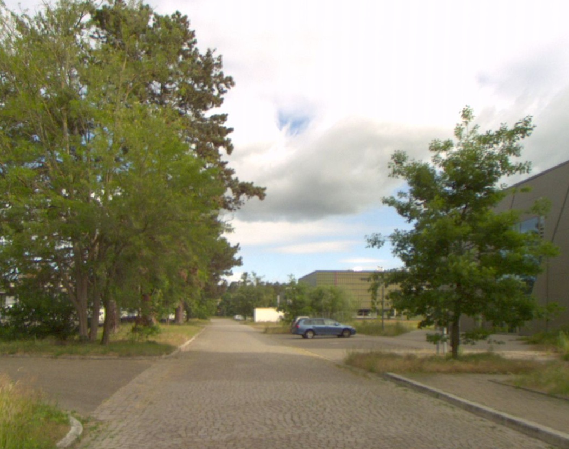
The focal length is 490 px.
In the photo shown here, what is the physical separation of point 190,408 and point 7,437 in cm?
370

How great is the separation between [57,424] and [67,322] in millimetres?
14345

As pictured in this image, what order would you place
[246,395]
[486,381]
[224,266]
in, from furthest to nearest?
[224,266]
[486,381]
[246,395]

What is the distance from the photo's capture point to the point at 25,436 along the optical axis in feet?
16.7

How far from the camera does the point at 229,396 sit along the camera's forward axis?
9.46m

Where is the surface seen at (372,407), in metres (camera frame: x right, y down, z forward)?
(1.57, 3.37, 8.93)

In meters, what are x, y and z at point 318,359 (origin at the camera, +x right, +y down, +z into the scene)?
(1.23, 5.32, 19.07)

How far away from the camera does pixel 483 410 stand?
28.3 feet

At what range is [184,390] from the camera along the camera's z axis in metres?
9.98

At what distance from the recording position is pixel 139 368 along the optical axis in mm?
14249

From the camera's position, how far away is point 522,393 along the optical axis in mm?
10001

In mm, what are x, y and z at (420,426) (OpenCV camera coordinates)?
(2068, 3127, 7540)

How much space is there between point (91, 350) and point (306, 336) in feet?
71.2

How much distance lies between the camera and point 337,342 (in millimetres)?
30876

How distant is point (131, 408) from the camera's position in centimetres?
831

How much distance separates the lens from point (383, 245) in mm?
15576

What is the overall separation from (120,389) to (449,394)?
7.00 m

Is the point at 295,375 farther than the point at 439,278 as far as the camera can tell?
No

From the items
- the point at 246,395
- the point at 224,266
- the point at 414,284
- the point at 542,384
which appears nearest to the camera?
the point at 246,395

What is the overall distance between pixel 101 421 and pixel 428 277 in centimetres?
1155

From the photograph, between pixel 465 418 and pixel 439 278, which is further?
pixel 439 278

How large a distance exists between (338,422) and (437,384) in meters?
4.93

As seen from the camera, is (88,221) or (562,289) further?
(562,289)
